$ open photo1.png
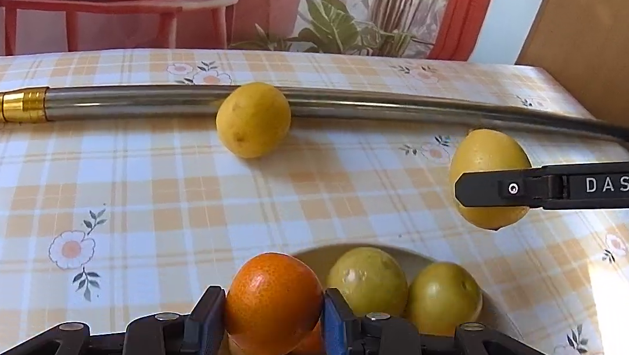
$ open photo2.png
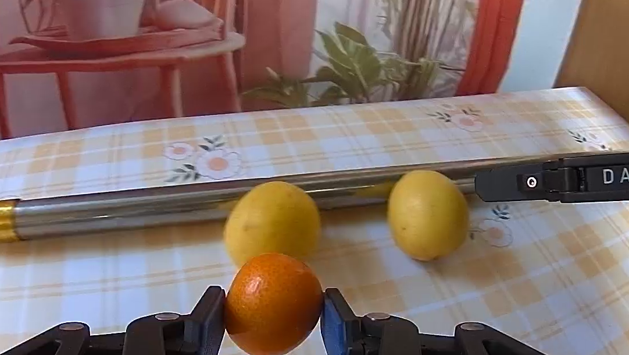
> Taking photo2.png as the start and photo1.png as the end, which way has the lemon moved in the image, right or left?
left
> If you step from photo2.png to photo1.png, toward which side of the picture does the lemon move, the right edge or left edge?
left edge
